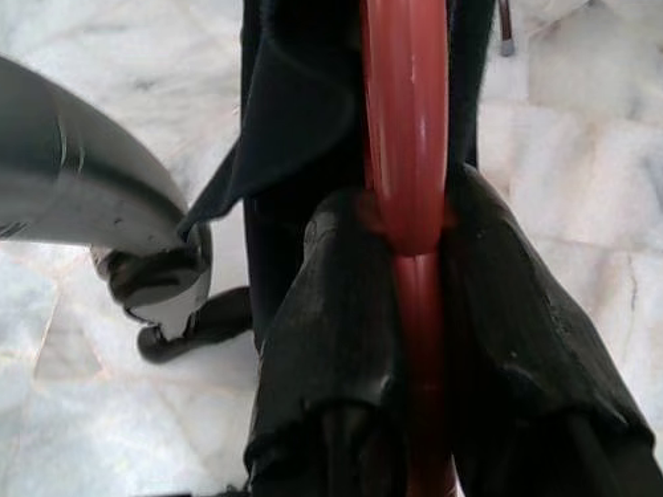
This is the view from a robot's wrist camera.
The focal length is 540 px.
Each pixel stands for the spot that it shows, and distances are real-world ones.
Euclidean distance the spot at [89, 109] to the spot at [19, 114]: 2.2 in
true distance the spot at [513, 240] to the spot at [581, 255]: 34.1 in
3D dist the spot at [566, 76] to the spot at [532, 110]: 4.4 in
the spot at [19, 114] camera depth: 10.8 in
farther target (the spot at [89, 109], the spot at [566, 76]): the spot at [566, 76]
